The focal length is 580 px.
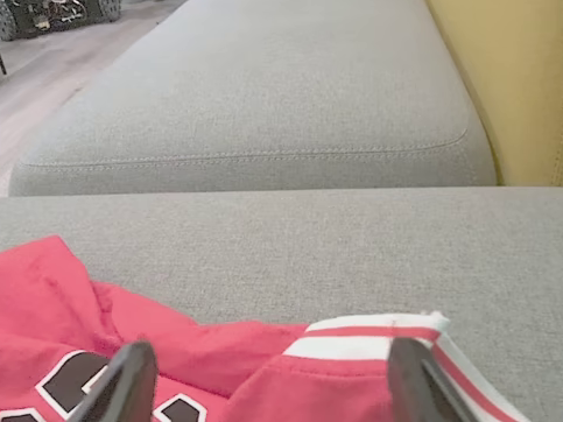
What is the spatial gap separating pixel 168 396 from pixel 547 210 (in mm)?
291

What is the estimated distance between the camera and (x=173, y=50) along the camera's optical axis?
896 mm

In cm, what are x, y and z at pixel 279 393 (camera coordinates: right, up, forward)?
(-0.1, -5.2, 15.9)

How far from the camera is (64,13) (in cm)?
322.3

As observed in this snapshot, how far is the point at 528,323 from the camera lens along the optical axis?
0.275 m

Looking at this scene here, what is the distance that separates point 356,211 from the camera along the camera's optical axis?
40.4cm

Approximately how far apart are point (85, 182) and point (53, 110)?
1506mm

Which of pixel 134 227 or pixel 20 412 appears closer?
pixel 20 412

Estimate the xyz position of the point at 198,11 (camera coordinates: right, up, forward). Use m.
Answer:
(-0.162, 0.380, 1.187)

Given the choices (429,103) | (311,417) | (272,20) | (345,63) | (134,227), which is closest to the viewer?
(311,417)

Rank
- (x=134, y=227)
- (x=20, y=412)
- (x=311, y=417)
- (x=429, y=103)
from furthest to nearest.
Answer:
1. (x=429, y=103)
2. (x=134, y=227)
3. (x=20, y=412)
4. (x=311, y=417)

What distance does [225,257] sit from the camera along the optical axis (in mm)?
352

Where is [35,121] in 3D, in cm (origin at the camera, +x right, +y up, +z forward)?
(-79.8, 28.5, 190.8)

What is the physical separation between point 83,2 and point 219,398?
11.243 feet

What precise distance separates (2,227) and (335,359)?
14.09 inches

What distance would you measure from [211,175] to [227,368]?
43.0 cm

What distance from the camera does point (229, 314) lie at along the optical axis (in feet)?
0.978

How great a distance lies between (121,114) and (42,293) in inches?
17.50

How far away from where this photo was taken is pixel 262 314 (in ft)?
0.970

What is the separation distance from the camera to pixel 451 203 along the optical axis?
0.410m

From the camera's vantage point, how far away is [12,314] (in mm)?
288

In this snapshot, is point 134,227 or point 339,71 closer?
point 134,227

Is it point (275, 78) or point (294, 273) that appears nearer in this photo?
point (294, 273)
